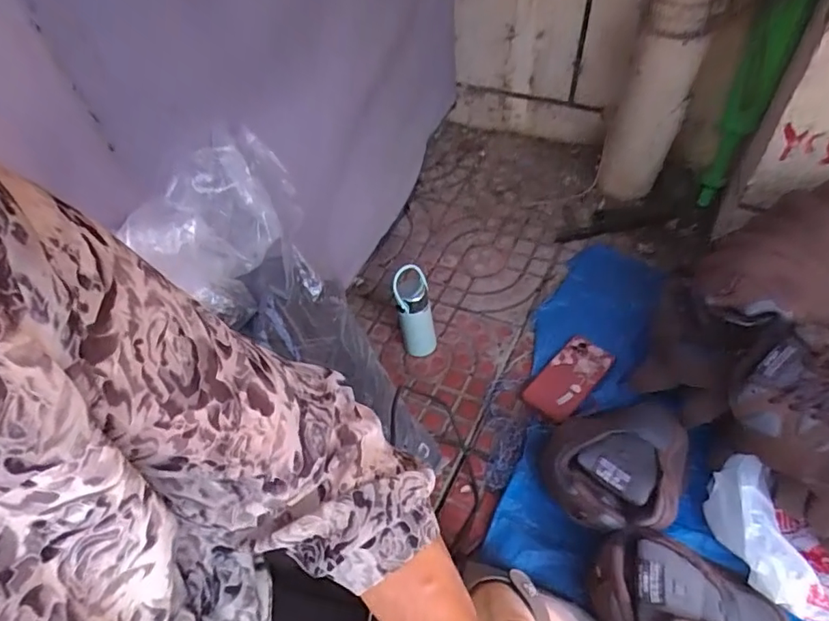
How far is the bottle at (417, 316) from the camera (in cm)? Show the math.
Opposite edges: (406, 264), (421, 357)
Actual size across the line of sight ≈ 15.7 cm
Size in the image = √((421 − 406)² + (357 − 264)²) = 94 px
Focal length ≈ 530 px
Depth = focal length × actual size / size in the image = 530 × 15.7 / 94 = 88.5 cm
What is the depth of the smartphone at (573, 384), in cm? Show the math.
Opposite edges: (595, 345), (539, 412)
Actual size across the line of sight ≈ 13.9 cm
Size in the image = √((595 − 539)² + (412 − 345)²) = 87 px
Depth = focal length × actual size / size in the image = 530 × 13.9 / 87 = 84.7 cm
